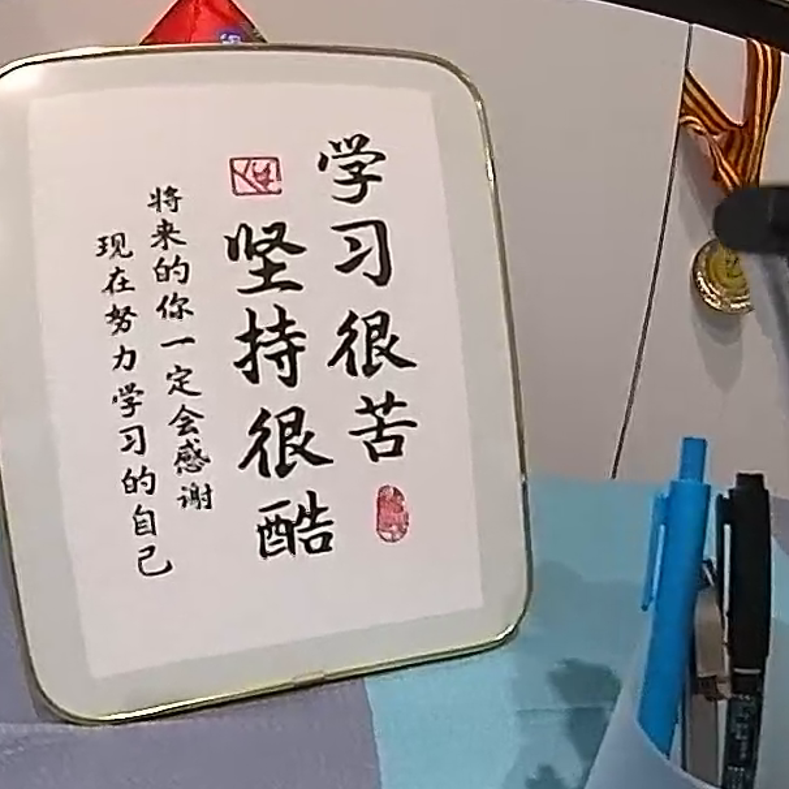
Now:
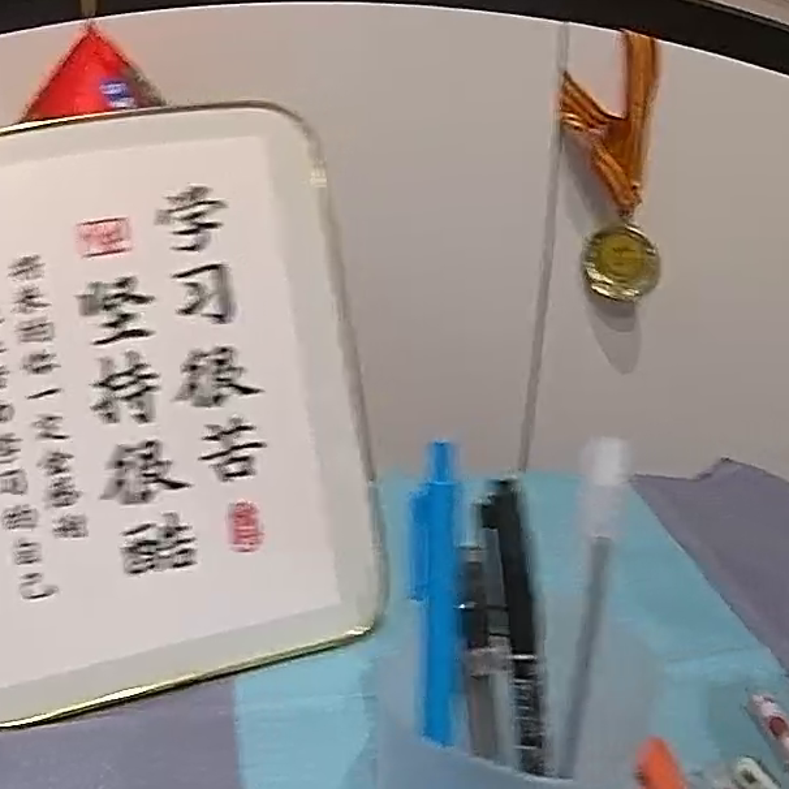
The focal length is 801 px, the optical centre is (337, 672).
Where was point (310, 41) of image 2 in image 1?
[434, 16]
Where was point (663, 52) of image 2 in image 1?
[783, 64]
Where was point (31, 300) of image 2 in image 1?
[171, 235]
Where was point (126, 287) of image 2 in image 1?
[278, 233]
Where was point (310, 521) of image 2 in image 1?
[460, 513]
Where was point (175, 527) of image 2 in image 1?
[314, 508]
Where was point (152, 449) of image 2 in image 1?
[295, 417]
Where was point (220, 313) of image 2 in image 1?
[378, 274]
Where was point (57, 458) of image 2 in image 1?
[187, 417]
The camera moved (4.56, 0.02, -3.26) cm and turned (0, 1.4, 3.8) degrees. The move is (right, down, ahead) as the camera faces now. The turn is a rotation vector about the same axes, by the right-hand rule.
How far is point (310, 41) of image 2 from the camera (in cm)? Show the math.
Same point in image 1: (434, 16)
Lens distortion: too large to triangulate
Estimated depth ≈ 43.9 cm
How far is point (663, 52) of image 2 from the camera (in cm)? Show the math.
Same point in image 1: (783, 64)
Lens distortion: too large to triangulate
Estimated depth ≈ 44.1 cm
